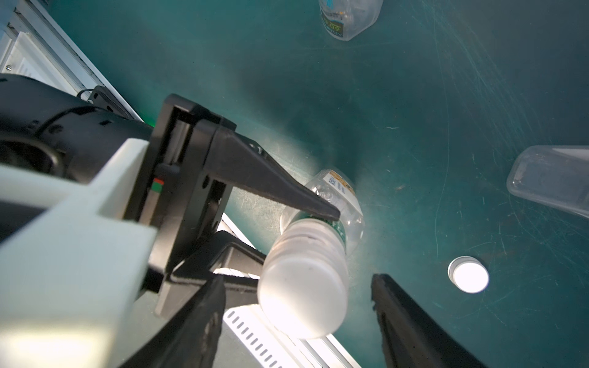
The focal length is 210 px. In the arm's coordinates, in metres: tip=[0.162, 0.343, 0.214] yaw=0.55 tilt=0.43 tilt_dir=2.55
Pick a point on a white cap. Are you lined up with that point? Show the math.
White cap: at (303, 296)
Going straight down, the gripper lands at: (296, 290)
Gap right in the picture ≈ 0.005 m
Gap up in the picture ≈ 0.002 m
Picture right, in the arm's axes = (cos(yaw), sin(yaw)) = (cos(0.55), sin(0.55)) = (0.853, 0.523)
Picture up, in the arm's axes = (-sin(yaw), cos(yaw)) = (-0.523, 0.853)
Move = gap right · picture right + gap up · picture up = 0.005 · (0.853, 0.523) + 0.002 · (-0.523, 0.853) = (0.003, 0.004) m
Goal = tip + move = (0.162, 0.343) + (0.003, 0.004) = (0.165, 0.347) m
Distance to move = √(0.003² + 0.004²) = 0.005 m
Lined up (within 0.02 m)? 0.005 < 0.02, so yes
